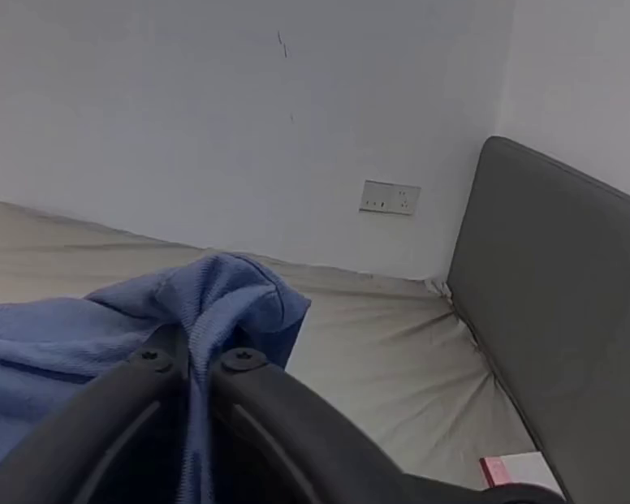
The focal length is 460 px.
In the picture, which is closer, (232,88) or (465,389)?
(465,389)

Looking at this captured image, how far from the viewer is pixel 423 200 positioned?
1.405 meters

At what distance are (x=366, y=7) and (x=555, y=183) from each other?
687 millimetres

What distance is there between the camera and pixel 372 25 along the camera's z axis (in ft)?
3.867

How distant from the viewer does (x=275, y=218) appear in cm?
139.0

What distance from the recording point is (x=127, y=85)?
1.182 meters

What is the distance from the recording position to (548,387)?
2.873ft

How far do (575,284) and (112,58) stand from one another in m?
1.296

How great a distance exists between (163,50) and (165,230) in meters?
0.551

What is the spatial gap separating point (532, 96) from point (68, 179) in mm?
1391

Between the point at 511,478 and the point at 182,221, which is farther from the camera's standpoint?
the point at 182,221

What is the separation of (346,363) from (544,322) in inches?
17.32

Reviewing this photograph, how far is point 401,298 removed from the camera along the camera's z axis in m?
1.380

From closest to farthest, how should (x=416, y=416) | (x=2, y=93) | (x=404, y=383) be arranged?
(x=416, y=416) → (x=404, y=383) → (x=2, y=93)

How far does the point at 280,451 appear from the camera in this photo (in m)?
0.076

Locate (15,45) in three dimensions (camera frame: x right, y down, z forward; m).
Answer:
(-0.907, -0.605, 1.088)

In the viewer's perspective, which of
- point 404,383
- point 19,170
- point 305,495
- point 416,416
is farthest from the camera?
point 19,170

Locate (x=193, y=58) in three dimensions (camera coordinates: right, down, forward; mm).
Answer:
(-331, -536, 1171)

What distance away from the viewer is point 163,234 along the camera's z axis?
138.4 centimetres

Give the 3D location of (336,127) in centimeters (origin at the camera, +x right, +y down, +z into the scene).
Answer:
(6.7, -35.0, 129.1)

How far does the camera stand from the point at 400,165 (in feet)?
4.441

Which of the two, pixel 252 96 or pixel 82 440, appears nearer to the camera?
pixel 82 440

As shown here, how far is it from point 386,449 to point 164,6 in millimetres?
1213
